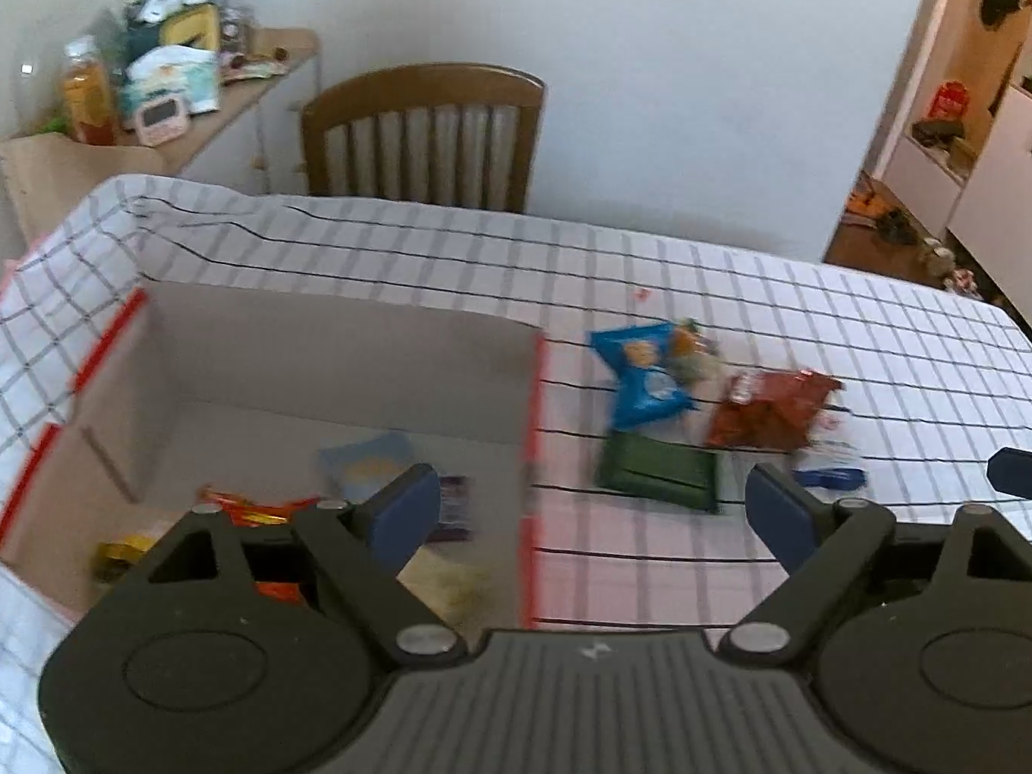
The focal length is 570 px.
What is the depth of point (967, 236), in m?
2.194
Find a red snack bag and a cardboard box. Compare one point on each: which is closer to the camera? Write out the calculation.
Red snack bag: at (770, 411), depth ≈ 37.9 cm
Cardboard box: at (221, 387), depth ≈ 34.1 cm
Depths: 34.1 < 37.9
Closer to the camera: cardboard box
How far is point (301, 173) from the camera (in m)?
0.982
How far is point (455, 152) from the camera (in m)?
1.016
